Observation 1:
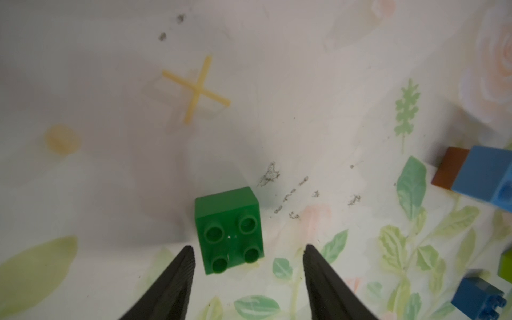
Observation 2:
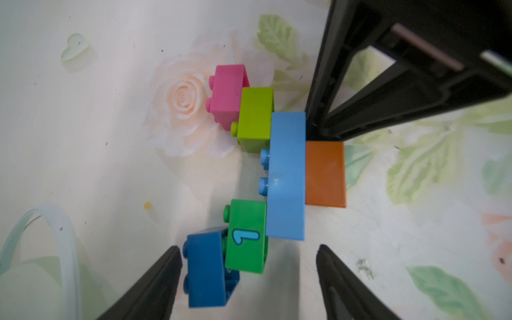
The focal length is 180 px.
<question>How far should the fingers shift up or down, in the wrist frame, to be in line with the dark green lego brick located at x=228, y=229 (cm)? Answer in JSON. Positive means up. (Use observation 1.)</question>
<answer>{"up_cm": 1.8}</answer>
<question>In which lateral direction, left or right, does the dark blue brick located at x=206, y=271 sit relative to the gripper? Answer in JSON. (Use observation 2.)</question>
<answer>{"answer": "left"}</answer>
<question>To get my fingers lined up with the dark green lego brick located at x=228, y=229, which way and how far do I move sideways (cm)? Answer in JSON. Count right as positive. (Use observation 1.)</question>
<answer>{"right_cm": -1.1}</answer>
